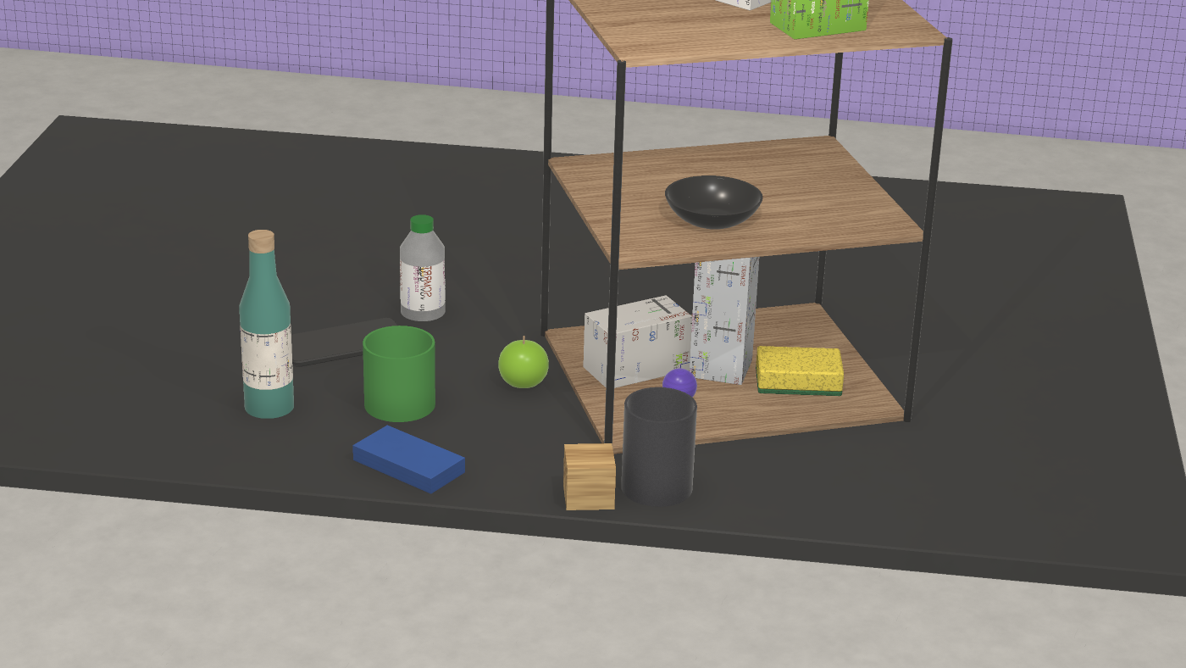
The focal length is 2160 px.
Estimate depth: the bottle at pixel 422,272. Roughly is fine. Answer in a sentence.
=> In this image, the depth of the bottle at pixel 422,272 is roughly 9 ft.
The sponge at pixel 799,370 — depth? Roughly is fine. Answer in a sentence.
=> The estimated depth of the sponge at pixel 799,370 from the camera is 9 ft.
